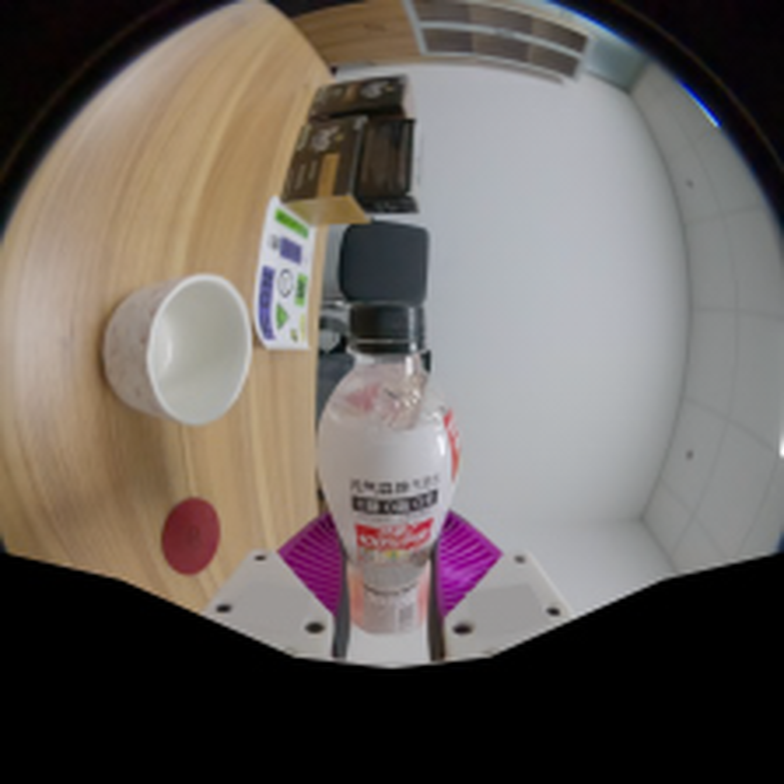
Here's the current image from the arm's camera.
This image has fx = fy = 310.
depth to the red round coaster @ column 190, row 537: 9.0 inches
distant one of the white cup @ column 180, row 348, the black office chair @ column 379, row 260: the black office chair
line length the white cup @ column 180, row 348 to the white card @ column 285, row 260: 8.7 inches
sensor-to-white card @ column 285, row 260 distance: 14.5 inches
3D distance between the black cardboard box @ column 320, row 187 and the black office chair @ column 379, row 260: 38.7 inches
